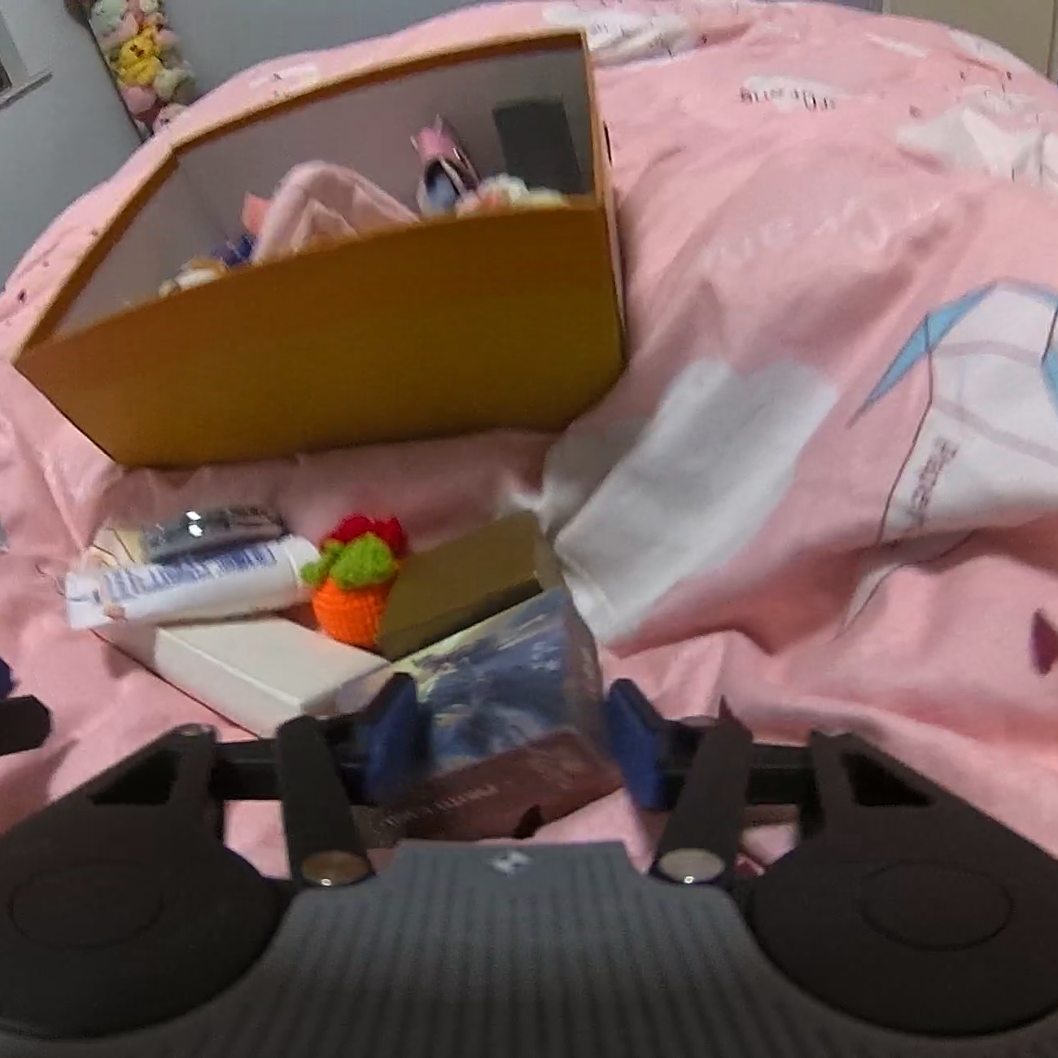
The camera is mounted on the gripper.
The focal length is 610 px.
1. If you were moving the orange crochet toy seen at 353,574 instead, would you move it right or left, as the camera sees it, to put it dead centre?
Right
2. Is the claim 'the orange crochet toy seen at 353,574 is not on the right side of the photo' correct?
Yes
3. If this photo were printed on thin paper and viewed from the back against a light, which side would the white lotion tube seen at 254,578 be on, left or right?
Right
